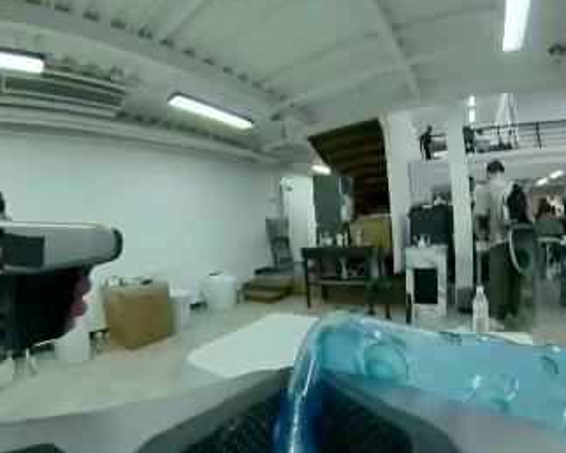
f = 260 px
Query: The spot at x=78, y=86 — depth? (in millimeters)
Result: I'd estimate 2210 millimeters.
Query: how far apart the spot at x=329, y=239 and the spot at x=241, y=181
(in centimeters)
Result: Roughly 220.8 centimeters in a straight line.
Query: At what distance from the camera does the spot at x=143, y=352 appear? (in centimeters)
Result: The camera is 248.2 centimeters from the spot at x=143, y=352.
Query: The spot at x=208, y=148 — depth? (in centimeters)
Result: Around 420.6 centimeters.
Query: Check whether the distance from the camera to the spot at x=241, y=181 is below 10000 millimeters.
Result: Yes
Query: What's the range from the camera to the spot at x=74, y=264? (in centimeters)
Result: It's 15.6 centimeters away.
